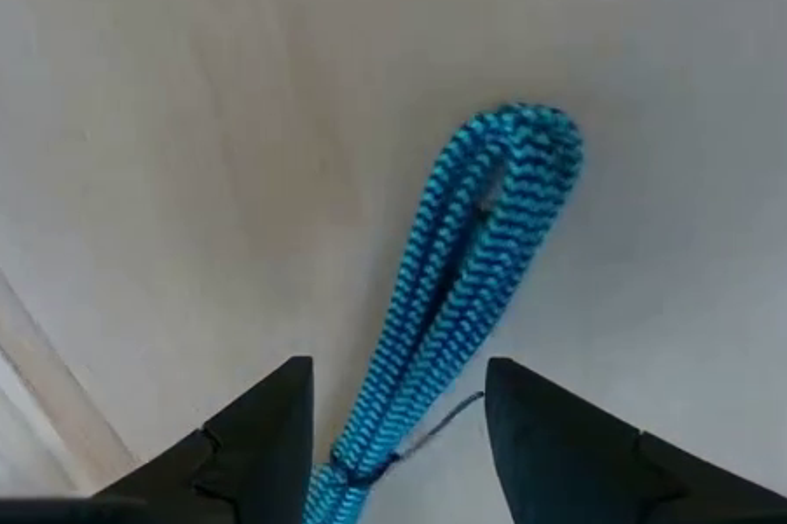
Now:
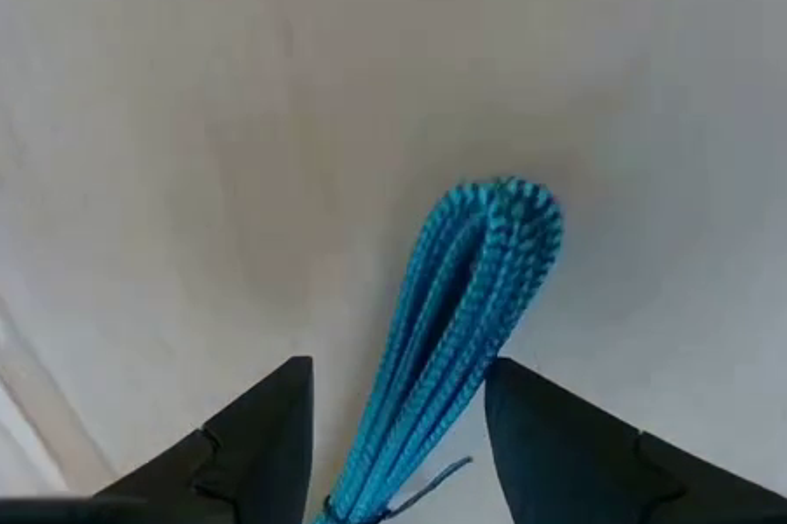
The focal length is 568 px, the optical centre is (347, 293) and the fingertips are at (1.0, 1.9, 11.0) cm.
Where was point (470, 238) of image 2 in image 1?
[483, 175]
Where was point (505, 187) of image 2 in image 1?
[521, 114]
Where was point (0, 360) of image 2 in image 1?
out of view
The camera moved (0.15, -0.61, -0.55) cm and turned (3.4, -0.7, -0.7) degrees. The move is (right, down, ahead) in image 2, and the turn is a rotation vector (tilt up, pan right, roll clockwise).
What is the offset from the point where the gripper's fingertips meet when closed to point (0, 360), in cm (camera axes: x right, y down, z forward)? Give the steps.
Match in image 1: out of view, so can't triangulate
Estimated depth ≈ 12.7 cm
Right of the camera = (x − centre x) × depth / focal length = (0 − 347) × 12.7 / 568 = -7.8 cm
Down from the camera = (y − centre y) × depth / focal length = (360 − 293) × 12.7 / 568 = 1.5 cm
From the fingertips = (right, down, depth) − fingertips = (-7.8, 1.5, 12.7) − (1.0, 1.9, 11.0) = (-8.8, -0.4, 1.7) cm
Between the fingers? no
